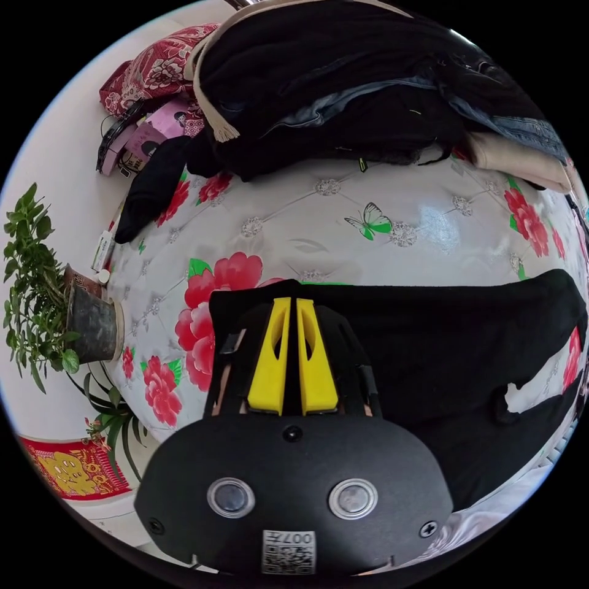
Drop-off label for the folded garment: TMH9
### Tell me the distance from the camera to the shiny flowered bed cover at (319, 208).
9.5 inches.

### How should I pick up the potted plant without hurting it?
Hold the pot, not the leaves

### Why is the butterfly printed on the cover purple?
The butterfly isn't purple; it's green.

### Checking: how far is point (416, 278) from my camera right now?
7.4 inches.

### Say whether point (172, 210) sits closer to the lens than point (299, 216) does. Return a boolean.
False

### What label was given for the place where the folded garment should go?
The folded garment should go to the place labelled TMH9.

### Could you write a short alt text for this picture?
A gripper reaches over dark clothing on a flower-patterned surface, with more clothes piled behind it.

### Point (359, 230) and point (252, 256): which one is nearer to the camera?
Point (359, 230).

